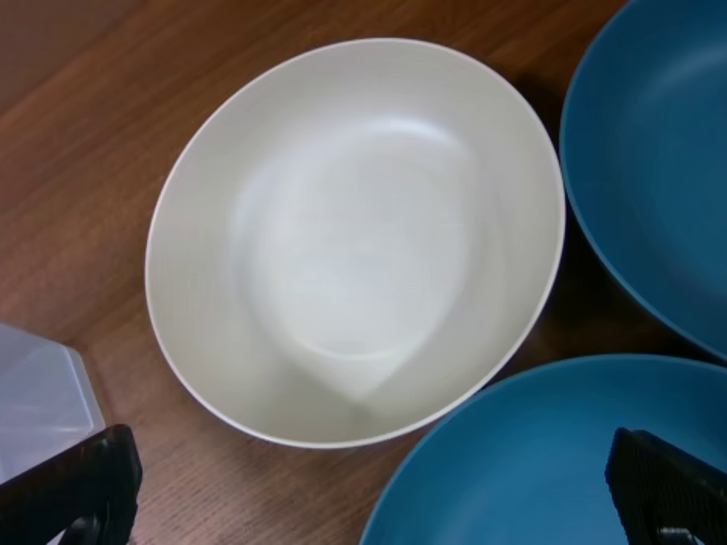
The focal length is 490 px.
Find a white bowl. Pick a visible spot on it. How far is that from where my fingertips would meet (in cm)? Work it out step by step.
Where the fingertips would meet: pixel (385, 451), depth: about 9.5 cm
White bowl: pixel (358, 221), depth: about 27.7 cm
Ahead = object depth - fingertip depth = 27.7 - 9.5 = 18.2 cm
Right of the fingertips: about -1.6 cm
Down from the fingertips: about -6.2 cm
Total distance = sqrt(ahead^2 + right^2 + down^2) = sqrt(18.2^2 + (-1.6)^2 + (-6.2)^2) = 19.3 cm
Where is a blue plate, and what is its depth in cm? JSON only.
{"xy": [718, 135], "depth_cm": 24.1}
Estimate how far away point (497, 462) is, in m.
0.204
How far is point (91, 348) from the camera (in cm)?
29.9
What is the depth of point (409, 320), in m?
0.250
